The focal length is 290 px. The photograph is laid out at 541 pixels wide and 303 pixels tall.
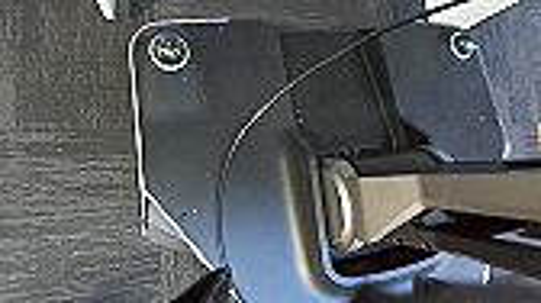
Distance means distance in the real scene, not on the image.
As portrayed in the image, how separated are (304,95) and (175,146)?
0.234 m

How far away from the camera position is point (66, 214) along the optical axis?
597 mm

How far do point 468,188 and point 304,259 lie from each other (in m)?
0.232

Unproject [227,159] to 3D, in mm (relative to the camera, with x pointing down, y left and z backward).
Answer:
(0, 56, -406)

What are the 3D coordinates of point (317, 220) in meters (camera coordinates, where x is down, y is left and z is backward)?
(0.082, -0.068, -0.388)

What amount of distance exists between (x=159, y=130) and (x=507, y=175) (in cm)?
37.1

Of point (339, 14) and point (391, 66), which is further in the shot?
point (339, 14)

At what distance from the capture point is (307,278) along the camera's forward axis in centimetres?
39.6

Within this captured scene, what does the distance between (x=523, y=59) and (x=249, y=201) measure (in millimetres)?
1172

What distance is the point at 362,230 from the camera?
1.084 ft

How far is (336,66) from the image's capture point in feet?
1.748

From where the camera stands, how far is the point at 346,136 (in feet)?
1.610

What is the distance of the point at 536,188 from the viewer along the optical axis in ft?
0.601

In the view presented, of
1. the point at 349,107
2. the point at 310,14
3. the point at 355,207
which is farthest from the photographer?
the point at 310,14

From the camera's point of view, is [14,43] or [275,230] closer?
[275,230]

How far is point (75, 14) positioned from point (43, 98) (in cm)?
19.6

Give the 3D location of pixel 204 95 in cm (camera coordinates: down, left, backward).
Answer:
(-9.3, 9.0, -41.7)

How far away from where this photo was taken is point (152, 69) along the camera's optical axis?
40.3 centimetres

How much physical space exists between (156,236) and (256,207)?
0.168 meters

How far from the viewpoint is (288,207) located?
0.409 meters

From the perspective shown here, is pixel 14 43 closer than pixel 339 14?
Yes

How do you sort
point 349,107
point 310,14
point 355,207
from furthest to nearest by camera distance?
point 310,14 > point 349,107 > point 355,207

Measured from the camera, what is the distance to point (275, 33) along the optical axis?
470 millimetres
